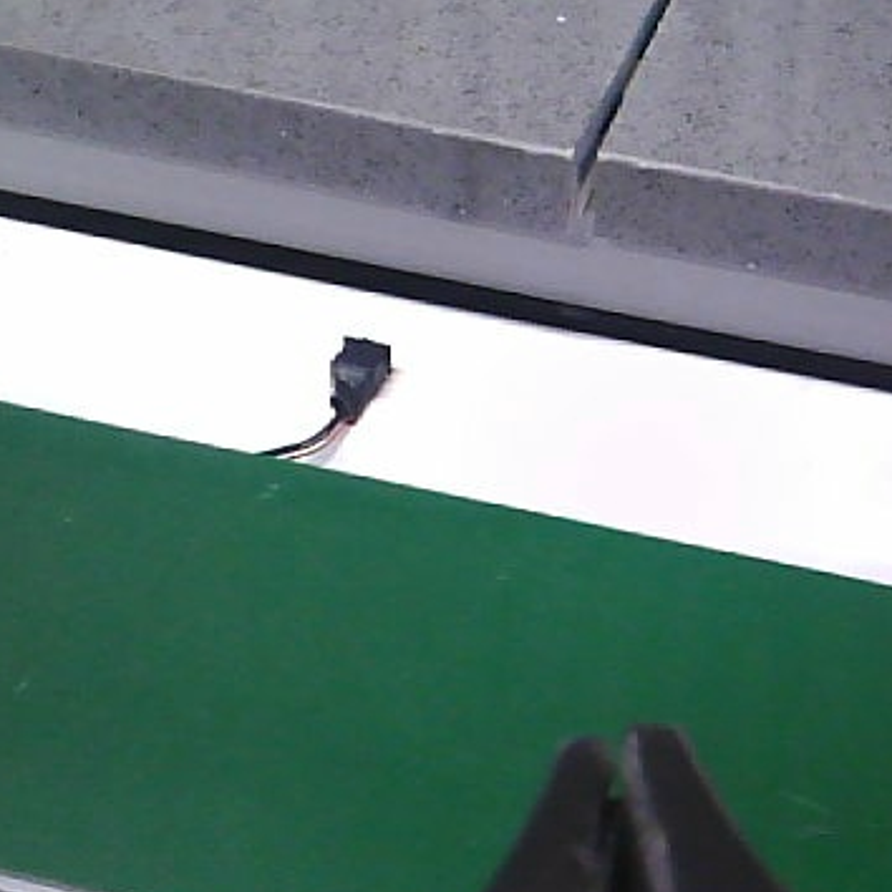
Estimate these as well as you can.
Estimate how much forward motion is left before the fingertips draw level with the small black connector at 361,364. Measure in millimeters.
The small black connector at 361,364 is 406 mm ahead.
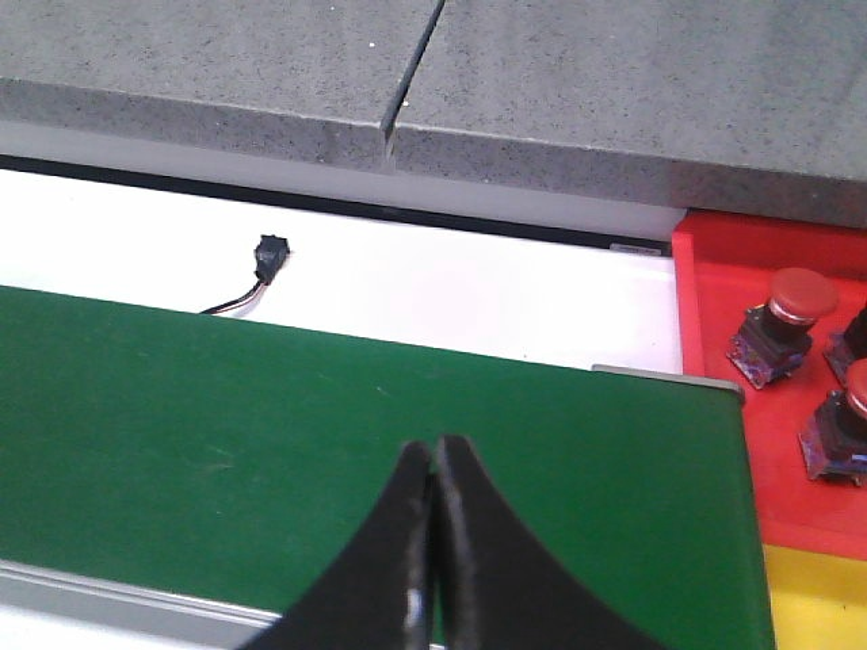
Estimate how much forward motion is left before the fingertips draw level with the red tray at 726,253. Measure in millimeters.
The red tray at 726,253 is 382 mm ahead.
